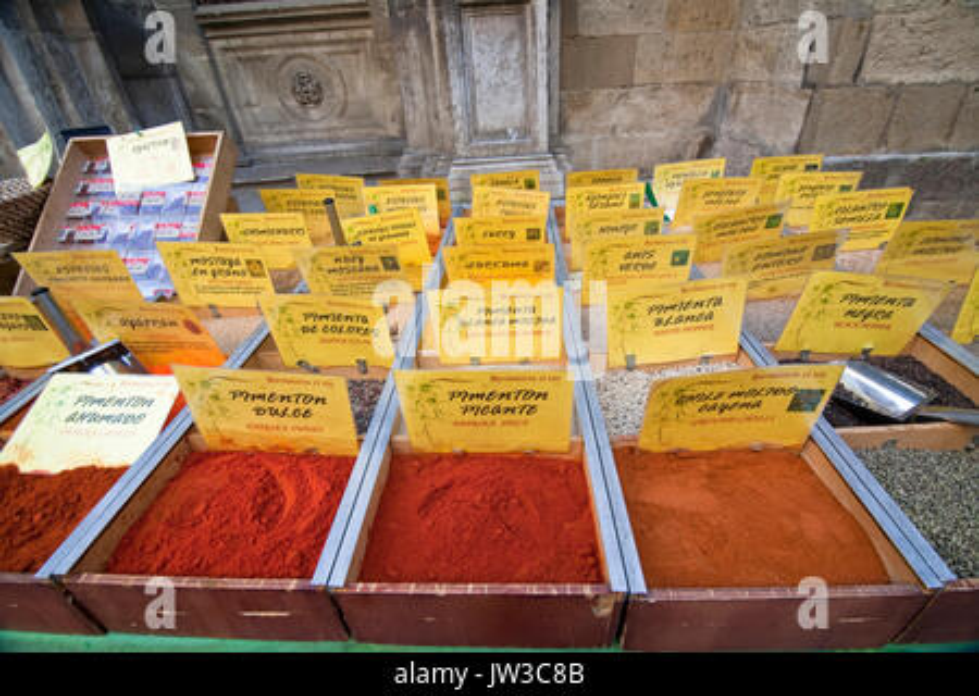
For the yellow handwritten sign at column 736, row 407 versus the wooden crate at column 468, row 599, the deeper object is the yellow handwritten sign.
The spot at pixel column 373, row 351 sits 762 millimetres from the camera.
The spot at pixel column 525, row 433 lies at roughly 603 millimetres from the camera.
From the lens, the spot at pixel column 31, row 362 is about 825 millimetres away.
From where the picture was taken, the spot at pixel column 192, row 455 is about 642 millimetres away.
